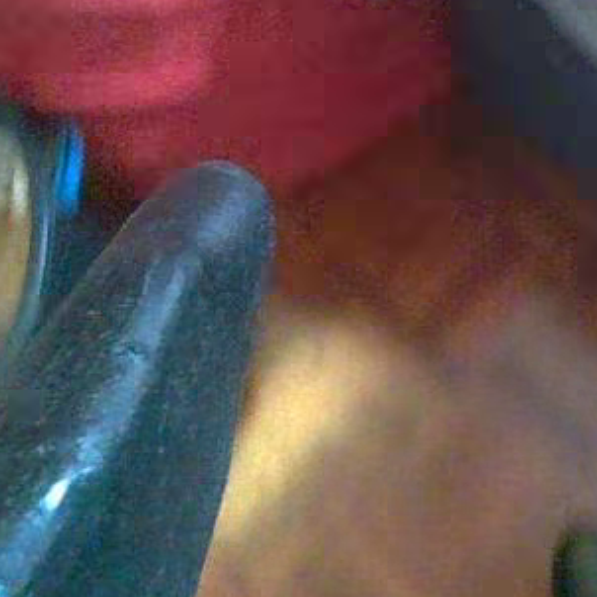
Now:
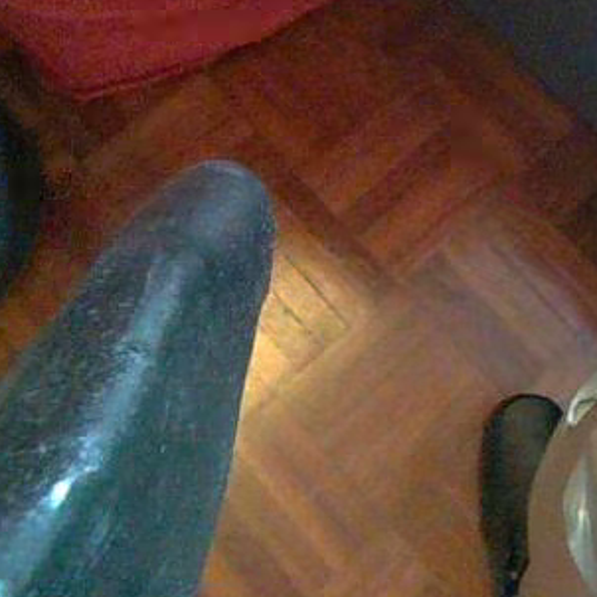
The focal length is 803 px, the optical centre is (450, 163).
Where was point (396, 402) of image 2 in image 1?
[478, 487]
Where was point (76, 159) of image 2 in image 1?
hidden
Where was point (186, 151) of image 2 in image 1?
[273, 269]
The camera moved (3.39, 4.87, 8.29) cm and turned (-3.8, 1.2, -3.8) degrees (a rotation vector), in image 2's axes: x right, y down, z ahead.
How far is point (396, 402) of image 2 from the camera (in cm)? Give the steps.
In image 1: (478, 487)
Lens distortion: small
Without the rotation = (478, 487) rotated by (3.8, -1.2, 3.8) degrees = (441, 427)
Disparity in x = 441 - 396 = 45 px
Pixels from centre = 441 - 450 = -9 px
Depth = (focal length * move right - pixels from centre * move ahead) / disparity = (803 * 3.39 - (-9) * 8.29) / 45 = (2722.17 - (-74.61)) / 45 = 2796.78 / 45 = 62.2 cm
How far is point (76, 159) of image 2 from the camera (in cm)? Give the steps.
In image 1: hidden, so can't triangulate
Estimated depth ~ 66.4 cm
